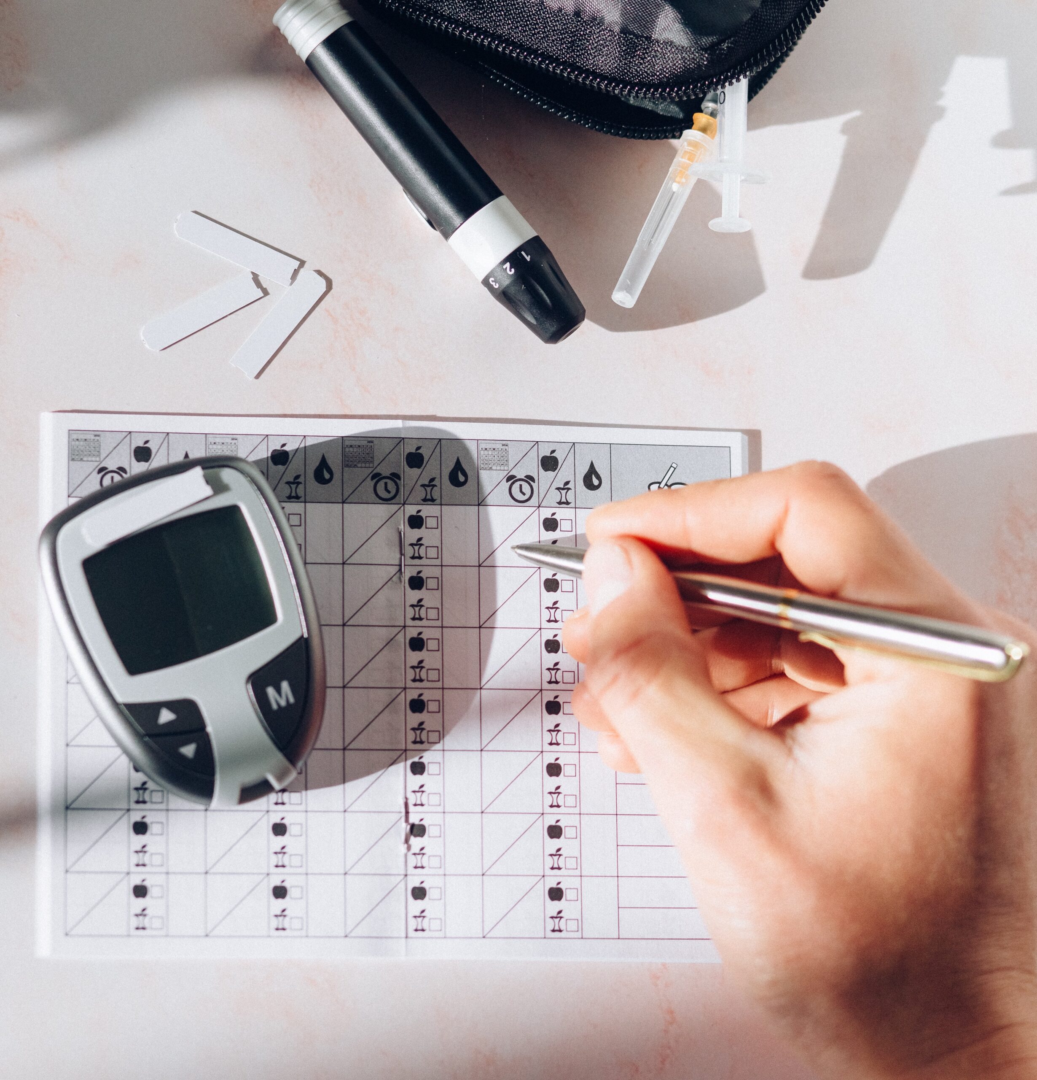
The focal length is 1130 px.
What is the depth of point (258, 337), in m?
0.291
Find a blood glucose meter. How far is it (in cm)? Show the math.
Pixel: (192, 625)
Endpoints: (134, 476), (257, 797)
Size in the image = sqrt((257 - 134)^2 + (797 - 476)^2) = 344 px
Physical size ≈ 8.0 cm
Distance from the camera = focal length * physical size / size in the image = 1130 * 8.0 / 344 = 26.3 cm
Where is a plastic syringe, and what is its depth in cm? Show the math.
Pixel: (668, 203)
Endpoints: (621, 307), (718, 95)
Size in the image = sqrt((718 - 621)^2 + (307 - 95)^2) = 233 px
Physical size ≈ 6.0 cm
Distance from the camera = focal length * physical size / size in the image = 1130 * 6.0 / 233 = 29.1 cm
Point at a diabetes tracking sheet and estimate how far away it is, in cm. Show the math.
Pixel: (405, 715)
Endpoints: (43, 953), (739, 434)
Size in the image = sqrt((739 - 43)^2 + (953 - 434)^2) = 868 px
Physical size ≈ 22.2 cm
Distance from the camera = focal length * physical size / size in the image = 1130 * 22.2 / 868 = 28.9 cm
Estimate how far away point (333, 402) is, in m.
0.293
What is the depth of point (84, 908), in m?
0.282
